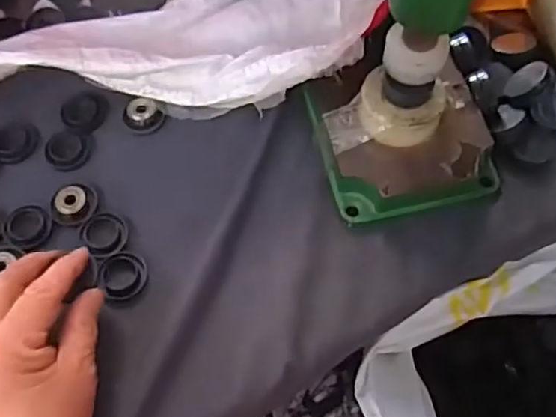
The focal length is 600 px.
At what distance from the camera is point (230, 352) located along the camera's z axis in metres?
0.381

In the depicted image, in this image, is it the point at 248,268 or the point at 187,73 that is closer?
the point at 248,268

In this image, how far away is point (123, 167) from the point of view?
1.464ft

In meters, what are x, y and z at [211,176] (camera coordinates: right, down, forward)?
(-0.049, -0.023, 0.434)

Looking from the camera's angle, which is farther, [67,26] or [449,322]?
[449,322]

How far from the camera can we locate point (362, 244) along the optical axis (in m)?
0.413

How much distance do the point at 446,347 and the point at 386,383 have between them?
23.9 cm

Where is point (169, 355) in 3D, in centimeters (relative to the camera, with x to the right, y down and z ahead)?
(-6.8, 9.3, 37.5)

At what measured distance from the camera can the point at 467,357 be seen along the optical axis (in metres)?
0.671

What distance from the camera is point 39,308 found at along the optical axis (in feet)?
1.048

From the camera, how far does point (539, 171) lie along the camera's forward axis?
42.6 centimetres

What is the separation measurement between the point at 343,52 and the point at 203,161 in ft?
0.419

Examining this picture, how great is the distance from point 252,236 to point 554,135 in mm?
233

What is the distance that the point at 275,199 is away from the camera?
0.423 meters

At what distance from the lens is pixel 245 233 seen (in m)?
0.411

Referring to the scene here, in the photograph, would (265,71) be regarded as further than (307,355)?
Yes

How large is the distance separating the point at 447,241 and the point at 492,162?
68 millimetres

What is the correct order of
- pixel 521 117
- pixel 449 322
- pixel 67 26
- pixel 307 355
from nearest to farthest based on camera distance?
pixel 307 355
pixel 521 117
pixel 67 26
pixel 449 322

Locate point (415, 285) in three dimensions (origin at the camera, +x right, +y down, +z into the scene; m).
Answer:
(0.094, 0.053, 0.407)

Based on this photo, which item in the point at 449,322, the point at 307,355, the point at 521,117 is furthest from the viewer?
the point at 449,322

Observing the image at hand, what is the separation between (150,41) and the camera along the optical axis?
0.486 metres

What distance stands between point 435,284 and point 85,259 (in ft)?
0.766

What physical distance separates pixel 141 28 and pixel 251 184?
6.80 inches
